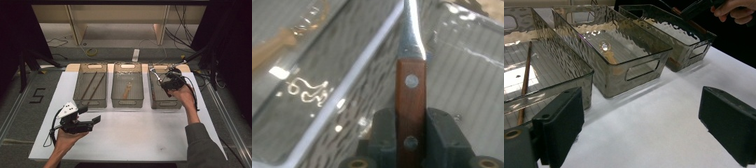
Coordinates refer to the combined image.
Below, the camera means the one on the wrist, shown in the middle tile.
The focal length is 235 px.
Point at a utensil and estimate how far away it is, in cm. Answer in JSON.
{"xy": [409, 97], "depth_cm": 8.6}
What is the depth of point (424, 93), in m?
0.087
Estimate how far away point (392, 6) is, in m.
0.263
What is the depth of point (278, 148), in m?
0.189
